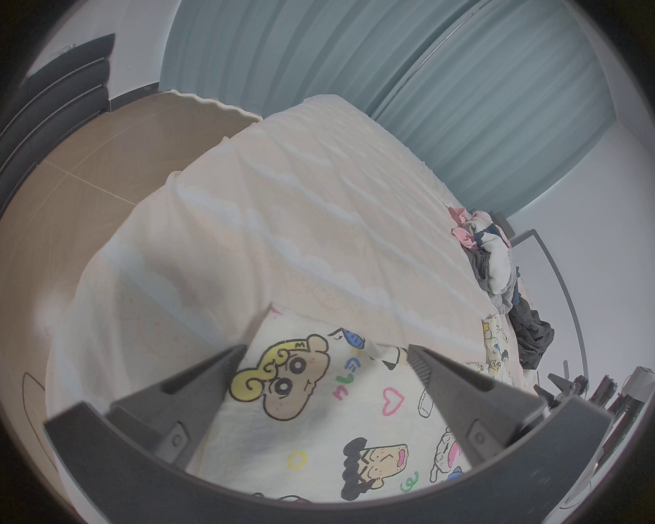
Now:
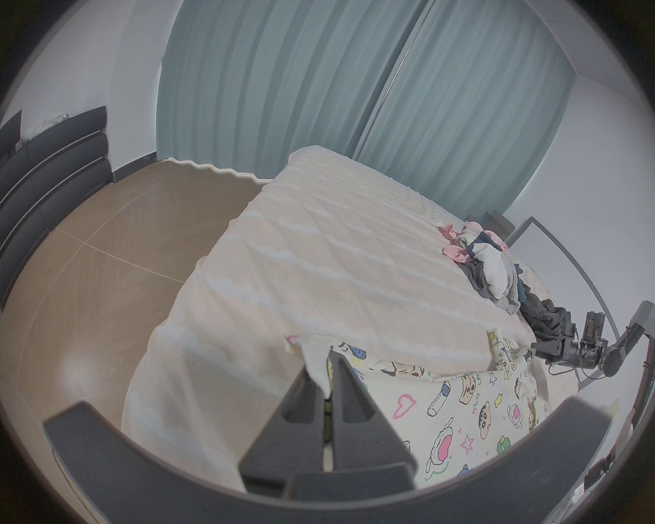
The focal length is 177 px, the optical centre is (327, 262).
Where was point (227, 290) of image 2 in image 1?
[201, 205]
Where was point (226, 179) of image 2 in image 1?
[229, 116]
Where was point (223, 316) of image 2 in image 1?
[188, 237]
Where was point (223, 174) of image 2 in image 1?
[227, 110]
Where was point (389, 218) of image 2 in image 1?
[405, 180]
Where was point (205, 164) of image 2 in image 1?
[209, 99]
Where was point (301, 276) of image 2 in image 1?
[304, 207]
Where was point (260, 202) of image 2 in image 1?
[266, 124]
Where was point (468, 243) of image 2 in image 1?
[477, 230]
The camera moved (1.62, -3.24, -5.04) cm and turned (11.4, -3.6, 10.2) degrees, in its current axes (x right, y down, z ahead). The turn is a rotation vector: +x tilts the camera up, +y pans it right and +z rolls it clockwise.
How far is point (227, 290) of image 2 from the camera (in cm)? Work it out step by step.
Match in image 1: (201, 205)
Lens distortion: too large to triangulate
Depth ≈ 16.9 cm
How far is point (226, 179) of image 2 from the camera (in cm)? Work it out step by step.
Match in image 1: (229, 116)
Lens distortion: too large to triangulate
Depth ≈ 115.9 cm
